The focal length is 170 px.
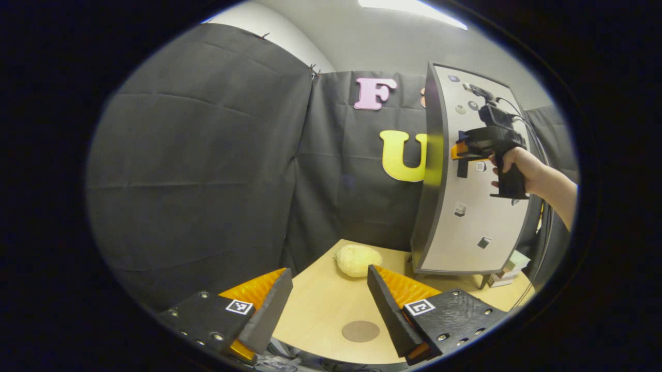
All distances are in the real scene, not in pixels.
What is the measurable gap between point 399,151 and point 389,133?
0.472ft

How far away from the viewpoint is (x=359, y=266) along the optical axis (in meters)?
0.546

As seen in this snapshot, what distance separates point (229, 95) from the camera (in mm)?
571

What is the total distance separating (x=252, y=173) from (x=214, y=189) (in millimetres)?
228

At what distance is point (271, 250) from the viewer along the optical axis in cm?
91.0

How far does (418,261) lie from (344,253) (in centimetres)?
28.5

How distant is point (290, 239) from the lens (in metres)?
1.108

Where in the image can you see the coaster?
(360, 331)

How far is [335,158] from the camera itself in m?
0.977

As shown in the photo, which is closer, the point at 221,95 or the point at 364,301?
the point at 364,301

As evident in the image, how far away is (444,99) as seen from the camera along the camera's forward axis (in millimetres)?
356

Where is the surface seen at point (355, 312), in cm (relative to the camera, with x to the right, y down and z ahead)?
(7.8, 43.4, 36.5)

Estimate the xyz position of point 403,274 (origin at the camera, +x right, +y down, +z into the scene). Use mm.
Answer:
(320, 426, 583)

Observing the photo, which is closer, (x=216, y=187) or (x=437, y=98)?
(x=437, y=98)

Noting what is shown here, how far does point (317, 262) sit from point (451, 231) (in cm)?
56.3

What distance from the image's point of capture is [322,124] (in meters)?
1.011

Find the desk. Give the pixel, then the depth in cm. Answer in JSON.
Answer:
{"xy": [320, 304], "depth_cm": 40.3}

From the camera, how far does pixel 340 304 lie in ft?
1.347

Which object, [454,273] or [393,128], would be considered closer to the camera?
[454,273]
